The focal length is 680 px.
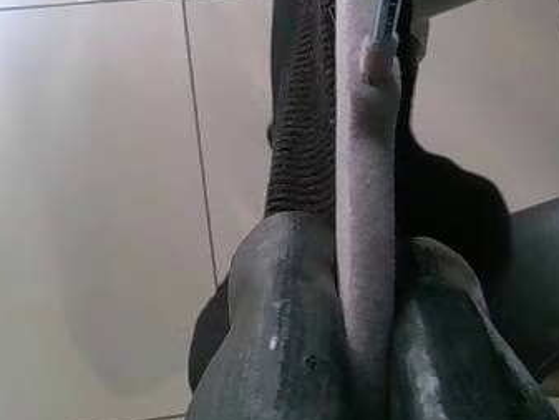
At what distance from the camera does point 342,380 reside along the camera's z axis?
0.209ft

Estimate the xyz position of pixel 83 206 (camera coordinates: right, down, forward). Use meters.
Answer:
(-0.244, -0.004, 0.835)

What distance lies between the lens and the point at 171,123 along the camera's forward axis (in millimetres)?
867

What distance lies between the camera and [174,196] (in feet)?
2.78

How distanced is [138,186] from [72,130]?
11.4cm

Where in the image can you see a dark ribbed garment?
[311, 42]

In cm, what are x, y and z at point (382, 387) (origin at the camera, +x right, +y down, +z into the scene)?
(1.0, 1.8, 6.7)

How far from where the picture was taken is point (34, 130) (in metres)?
0.85

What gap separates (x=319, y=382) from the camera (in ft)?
0.20

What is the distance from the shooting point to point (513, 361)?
0.219 feet

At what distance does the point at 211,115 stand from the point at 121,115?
11.5 centimetres

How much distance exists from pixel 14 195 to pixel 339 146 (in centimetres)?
82.8

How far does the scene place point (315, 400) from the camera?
61 millimetres

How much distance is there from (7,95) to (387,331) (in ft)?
2.88

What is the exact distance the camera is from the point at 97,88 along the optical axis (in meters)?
0.87

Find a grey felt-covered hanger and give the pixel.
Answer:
[359,92]
